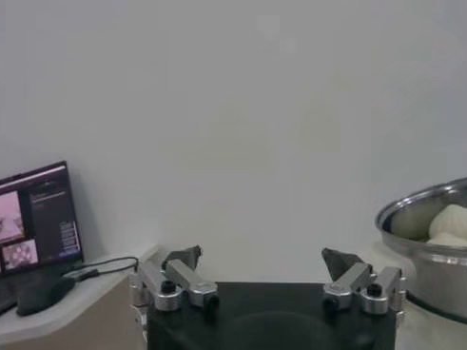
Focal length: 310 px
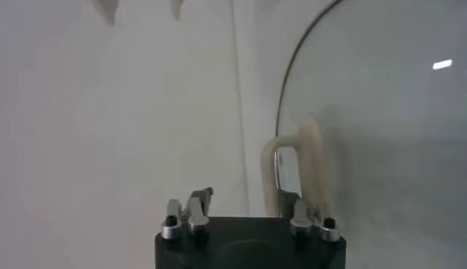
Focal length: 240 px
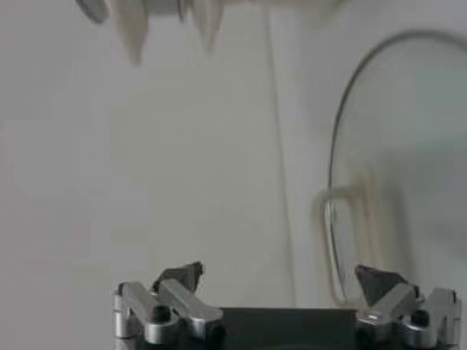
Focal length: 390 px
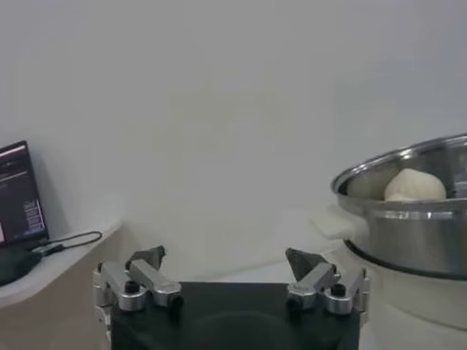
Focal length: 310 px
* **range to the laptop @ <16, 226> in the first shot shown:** 0.836 m.
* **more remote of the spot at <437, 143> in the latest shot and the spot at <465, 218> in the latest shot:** The spot at <437, 143> in the latest shot.
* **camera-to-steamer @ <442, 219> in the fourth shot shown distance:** 0.271 m.
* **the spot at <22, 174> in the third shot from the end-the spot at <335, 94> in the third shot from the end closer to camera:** The spot at <335, 94> in the third shot from the end.
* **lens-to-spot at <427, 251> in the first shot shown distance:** 0.282 m.
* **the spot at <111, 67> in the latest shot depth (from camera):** 0.741 m.
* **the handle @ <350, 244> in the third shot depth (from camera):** 0.389 m.
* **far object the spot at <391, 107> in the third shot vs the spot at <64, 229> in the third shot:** The spot at <64, 229> in the third shot.
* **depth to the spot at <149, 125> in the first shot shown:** 0.783 m.
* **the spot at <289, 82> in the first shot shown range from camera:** 0.707 m.
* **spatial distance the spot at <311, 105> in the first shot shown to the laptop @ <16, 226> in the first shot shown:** 0.805 m.
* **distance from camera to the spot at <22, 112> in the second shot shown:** 0.496 m.
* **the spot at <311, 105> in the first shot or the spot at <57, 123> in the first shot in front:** The spot at <311, 105> in the first shot.
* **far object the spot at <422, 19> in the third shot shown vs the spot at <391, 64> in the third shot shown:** The spot at <391, 64> in the third shot shown.
